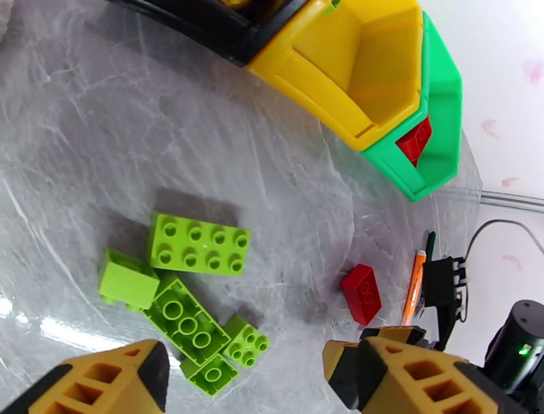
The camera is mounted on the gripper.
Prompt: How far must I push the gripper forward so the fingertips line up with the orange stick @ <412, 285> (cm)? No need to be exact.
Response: Approximately 22 centimeters

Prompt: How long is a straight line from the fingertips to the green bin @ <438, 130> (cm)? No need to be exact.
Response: Approximately 32 centimeters

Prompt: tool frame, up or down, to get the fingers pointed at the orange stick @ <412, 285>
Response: Down

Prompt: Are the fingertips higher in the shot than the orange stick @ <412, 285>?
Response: No

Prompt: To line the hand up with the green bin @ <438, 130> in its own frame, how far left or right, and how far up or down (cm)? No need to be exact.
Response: Right: 21 centimeters; up: 4 centimeters

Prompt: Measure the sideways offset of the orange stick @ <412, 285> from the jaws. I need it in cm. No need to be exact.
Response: Right: 22 centimeters

